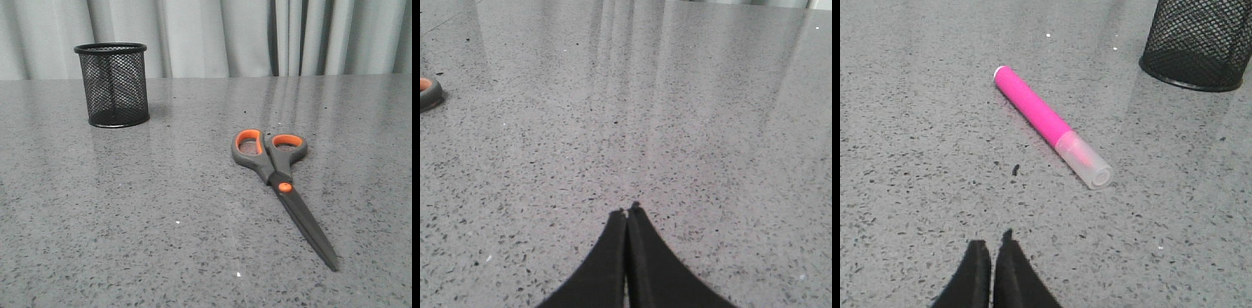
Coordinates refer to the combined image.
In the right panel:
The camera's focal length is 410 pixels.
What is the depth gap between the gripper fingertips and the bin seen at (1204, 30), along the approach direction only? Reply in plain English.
The forward offset of the bin seen at (1204, 30) from the gripper's fingertips along the gripper's axis is 21.8 cm.

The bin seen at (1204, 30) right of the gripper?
Yes

